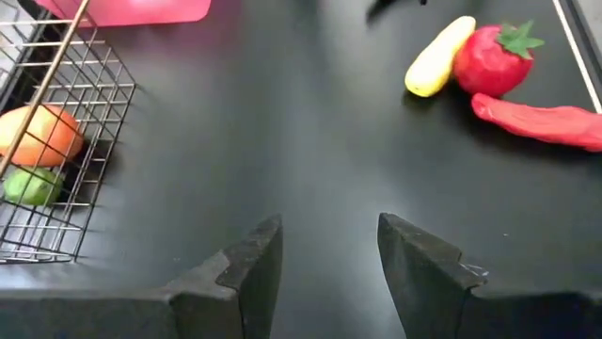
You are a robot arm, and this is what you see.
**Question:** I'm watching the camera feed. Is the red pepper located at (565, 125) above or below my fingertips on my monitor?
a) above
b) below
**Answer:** a) above

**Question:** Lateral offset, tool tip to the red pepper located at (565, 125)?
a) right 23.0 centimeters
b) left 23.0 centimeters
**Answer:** a) right 23.0 centimeters

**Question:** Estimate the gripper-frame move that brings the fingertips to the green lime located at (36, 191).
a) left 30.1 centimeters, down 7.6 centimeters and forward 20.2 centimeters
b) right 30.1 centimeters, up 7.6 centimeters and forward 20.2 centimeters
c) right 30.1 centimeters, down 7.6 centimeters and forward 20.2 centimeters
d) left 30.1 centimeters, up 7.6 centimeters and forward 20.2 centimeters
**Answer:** a) left 30.1 centimeters, down 7.6 centimeters and forward 20.2 centimeters

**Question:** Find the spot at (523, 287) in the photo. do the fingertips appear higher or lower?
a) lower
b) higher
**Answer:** b) higher

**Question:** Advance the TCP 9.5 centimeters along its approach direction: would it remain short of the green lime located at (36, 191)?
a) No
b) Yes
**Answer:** b) Yes

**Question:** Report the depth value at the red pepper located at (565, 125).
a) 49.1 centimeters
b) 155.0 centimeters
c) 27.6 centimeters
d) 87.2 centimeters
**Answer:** c) 27.6 centimeters

